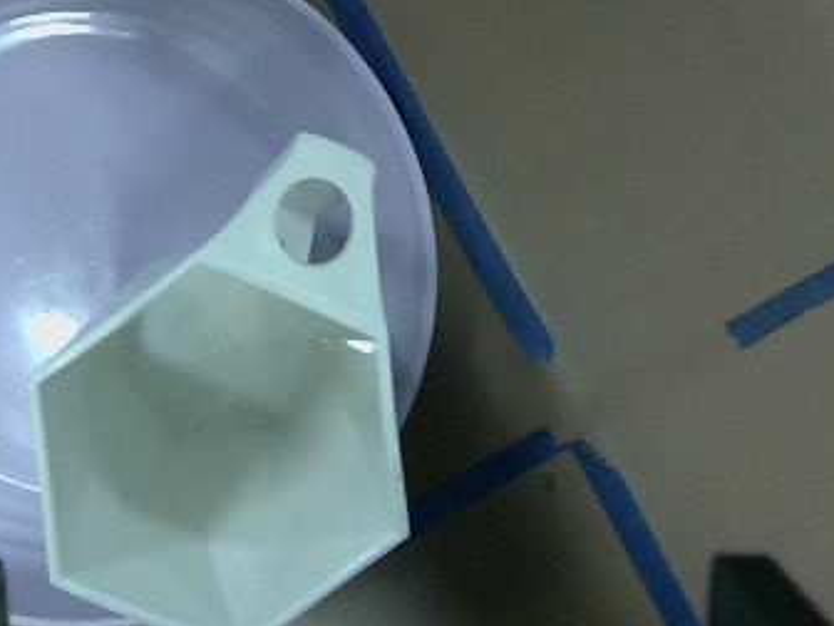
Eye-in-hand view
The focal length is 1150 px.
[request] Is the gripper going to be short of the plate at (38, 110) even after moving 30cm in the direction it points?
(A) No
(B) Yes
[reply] (A)
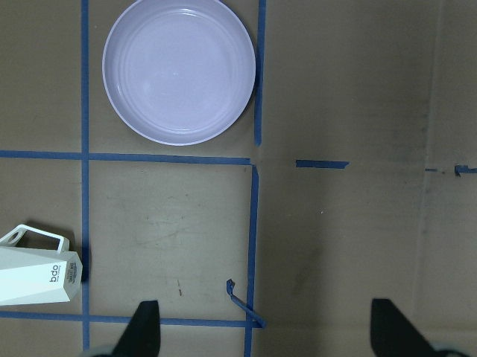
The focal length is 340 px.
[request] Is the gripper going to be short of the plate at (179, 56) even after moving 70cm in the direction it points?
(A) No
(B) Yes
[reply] (A)
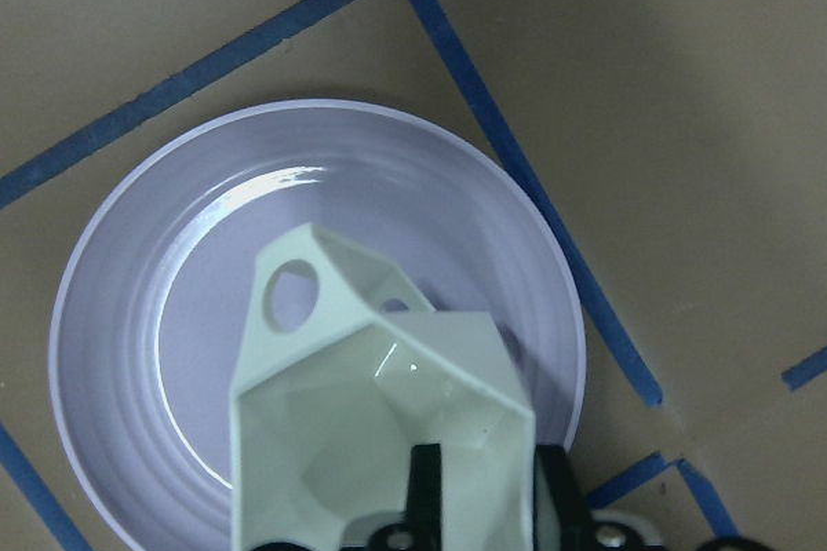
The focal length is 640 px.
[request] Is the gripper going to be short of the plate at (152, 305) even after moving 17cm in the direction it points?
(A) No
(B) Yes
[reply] (A)
